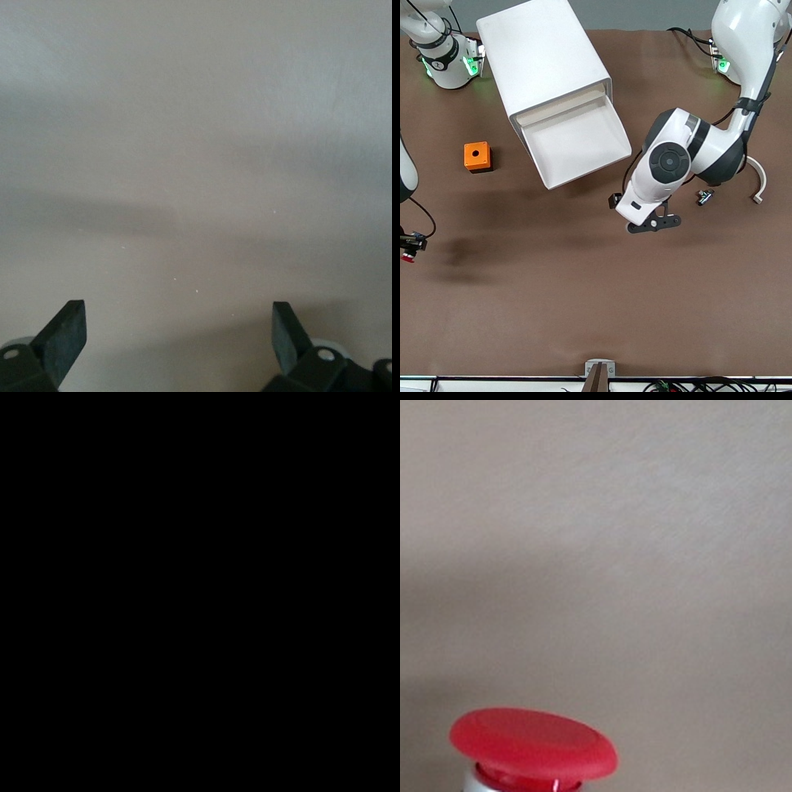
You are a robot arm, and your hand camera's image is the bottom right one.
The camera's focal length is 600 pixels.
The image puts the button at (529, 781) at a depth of 130 mm.
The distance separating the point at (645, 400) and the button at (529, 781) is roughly 186 mm.
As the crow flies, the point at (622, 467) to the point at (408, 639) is 121 mm.
